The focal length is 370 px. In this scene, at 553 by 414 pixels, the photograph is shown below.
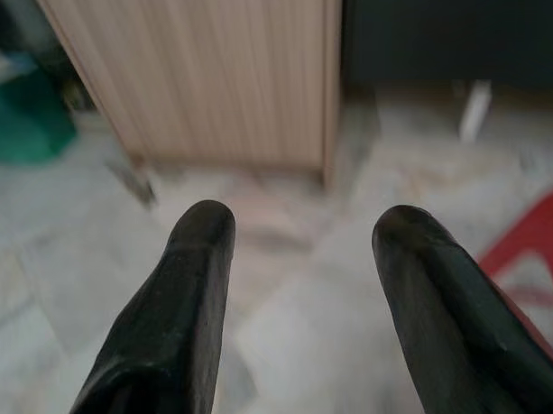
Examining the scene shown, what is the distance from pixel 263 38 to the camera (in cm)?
68.9

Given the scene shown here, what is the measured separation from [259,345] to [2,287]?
25.60 inches

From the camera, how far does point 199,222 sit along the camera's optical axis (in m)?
0.09

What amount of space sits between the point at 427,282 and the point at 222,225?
0.05 meters

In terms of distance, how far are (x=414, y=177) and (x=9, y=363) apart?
1.05 metres

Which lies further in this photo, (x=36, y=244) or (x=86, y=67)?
(x=36, y=244)

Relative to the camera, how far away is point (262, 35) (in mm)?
686

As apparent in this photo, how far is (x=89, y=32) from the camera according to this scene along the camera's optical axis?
0.76 meters

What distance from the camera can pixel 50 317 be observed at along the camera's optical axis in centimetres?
82.5

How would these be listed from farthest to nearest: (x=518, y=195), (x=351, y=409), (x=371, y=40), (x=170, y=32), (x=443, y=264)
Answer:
1. (x=518, y=195)
2. (x=371, y=40)
3. (x=170, y=32)
4. (x=351, y=409)
5. (x=443, y=264)

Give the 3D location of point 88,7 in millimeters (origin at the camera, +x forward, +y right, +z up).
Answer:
(715, -368, 391)

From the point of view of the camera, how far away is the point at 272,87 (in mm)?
771

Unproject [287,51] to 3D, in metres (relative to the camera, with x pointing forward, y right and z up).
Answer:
(0.703, 0.021, 0.298)

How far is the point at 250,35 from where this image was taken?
0.69m

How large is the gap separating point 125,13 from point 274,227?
0.56 metres

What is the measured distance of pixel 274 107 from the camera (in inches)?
31.95

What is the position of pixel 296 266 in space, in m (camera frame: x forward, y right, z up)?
(0.842, 0.046, -0.138)

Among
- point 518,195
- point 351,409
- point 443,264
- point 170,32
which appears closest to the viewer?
point 443,264

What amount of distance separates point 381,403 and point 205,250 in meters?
0.69

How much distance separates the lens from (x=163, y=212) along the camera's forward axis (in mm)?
973

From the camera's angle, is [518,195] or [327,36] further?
[518,195]

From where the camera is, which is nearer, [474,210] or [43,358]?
[43,358]

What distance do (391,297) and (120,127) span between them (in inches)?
38.98
